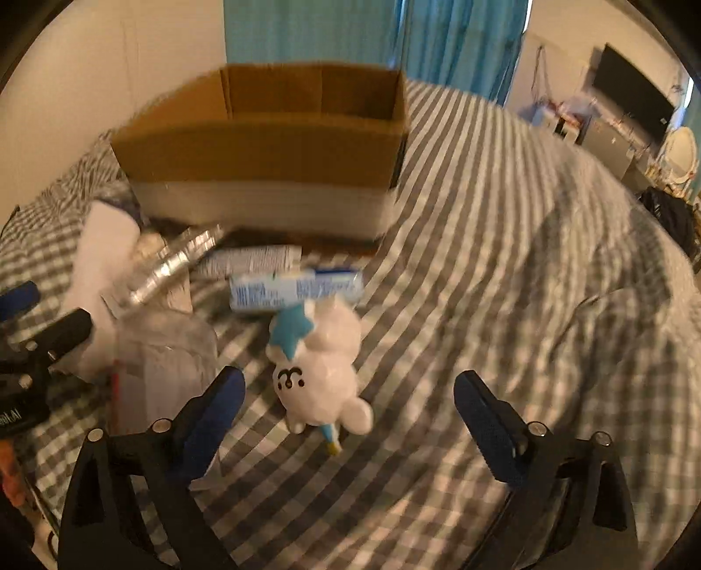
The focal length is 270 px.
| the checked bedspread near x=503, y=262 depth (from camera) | 202 millimetres. |
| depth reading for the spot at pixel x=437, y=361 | 156 millimetres. |
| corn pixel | Not in the image. |
